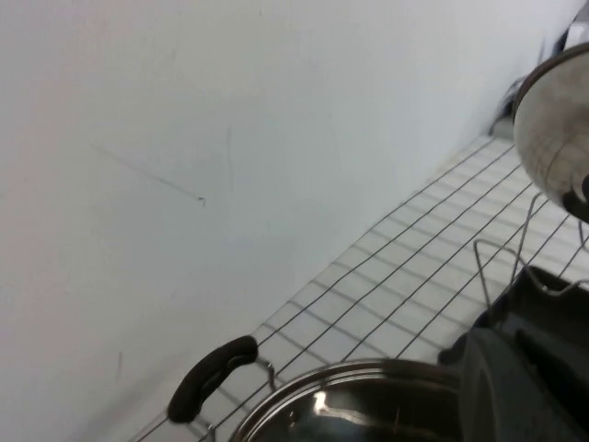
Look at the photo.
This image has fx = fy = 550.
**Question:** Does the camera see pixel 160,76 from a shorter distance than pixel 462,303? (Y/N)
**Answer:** Y.

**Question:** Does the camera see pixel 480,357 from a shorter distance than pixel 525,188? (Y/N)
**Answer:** Y.

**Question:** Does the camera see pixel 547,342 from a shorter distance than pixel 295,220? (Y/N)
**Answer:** Y.

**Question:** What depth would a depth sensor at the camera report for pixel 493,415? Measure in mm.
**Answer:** I'd say 83 mm.

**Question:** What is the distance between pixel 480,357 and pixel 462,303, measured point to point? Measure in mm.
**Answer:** They're about 612 mm apart.

